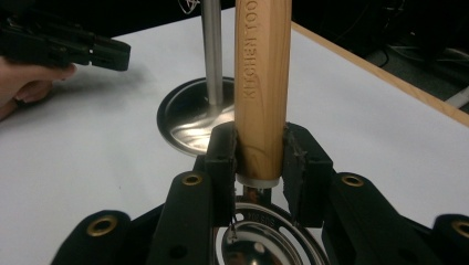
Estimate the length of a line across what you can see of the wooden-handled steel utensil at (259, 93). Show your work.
True span ≈ 2.1 cm
Opposite edges: (235, 93), (287, 94)
Span in pixels = √((287 − 235)² + (94 − 93)²) = 52 px
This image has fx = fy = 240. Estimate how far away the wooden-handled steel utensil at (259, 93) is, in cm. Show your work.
Distance from the camera = focal length × true span ÷ span in pixels = 240 × 2.1 ÷ 52 = 9.7 cm
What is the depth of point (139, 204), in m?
0.224
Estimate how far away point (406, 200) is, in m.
0.233
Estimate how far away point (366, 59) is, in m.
1.600
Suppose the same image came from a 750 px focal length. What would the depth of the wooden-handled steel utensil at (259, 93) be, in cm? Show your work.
Distance from the camera = focal length × true span ÷ span in pixels = 750 × 2.1 ÷ 52 = 30.3 cm
